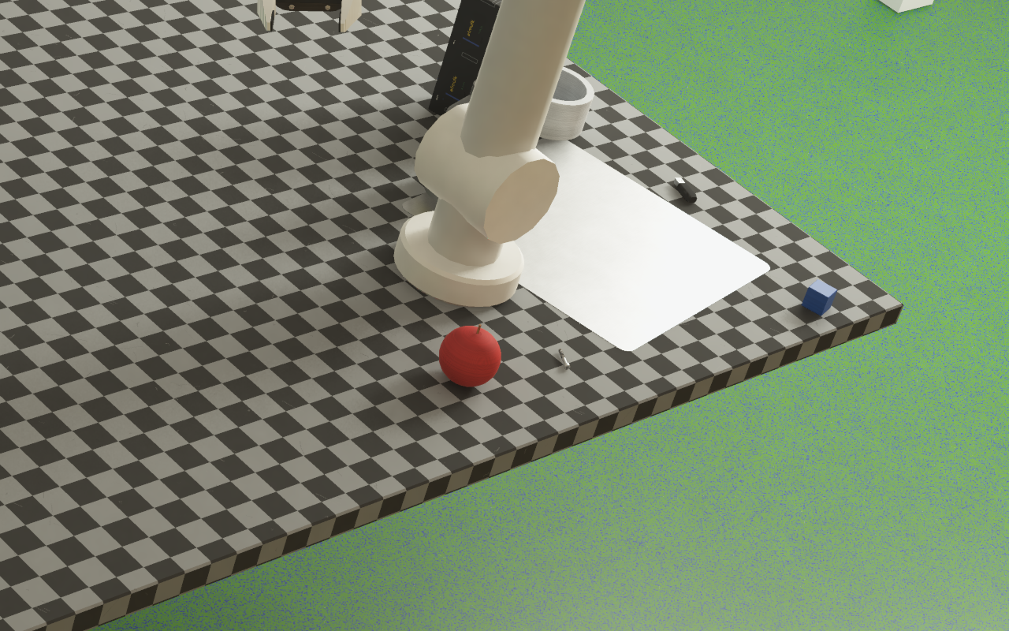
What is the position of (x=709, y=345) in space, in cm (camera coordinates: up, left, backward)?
(-3.2, -21.6, -304.8)

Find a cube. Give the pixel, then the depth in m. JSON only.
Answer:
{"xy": [819, 297], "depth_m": 3.155}

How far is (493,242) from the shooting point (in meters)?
2.973

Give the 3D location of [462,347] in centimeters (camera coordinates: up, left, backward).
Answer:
(-3.1, 4.1, -282.5)

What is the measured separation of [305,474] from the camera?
2667mm

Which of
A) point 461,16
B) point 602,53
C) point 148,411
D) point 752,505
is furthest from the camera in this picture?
point 602,53

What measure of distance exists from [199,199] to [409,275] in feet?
0.770

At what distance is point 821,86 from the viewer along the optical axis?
5.122 metres

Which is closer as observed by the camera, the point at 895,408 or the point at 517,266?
the point at 517,266

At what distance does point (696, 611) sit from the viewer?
12.308ft

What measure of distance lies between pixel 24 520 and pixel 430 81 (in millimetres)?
1021

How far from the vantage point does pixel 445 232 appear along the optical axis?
296.7 centimetres

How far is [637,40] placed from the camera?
16.631ft

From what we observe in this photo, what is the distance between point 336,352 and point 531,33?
0.367 m

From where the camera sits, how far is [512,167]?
2.896 m

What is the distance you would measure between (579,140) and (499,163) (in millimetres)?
451

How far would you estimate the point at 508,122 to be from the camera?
288.6cm

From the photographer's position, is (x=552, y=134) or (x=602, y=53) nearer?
(x=552, y=134)
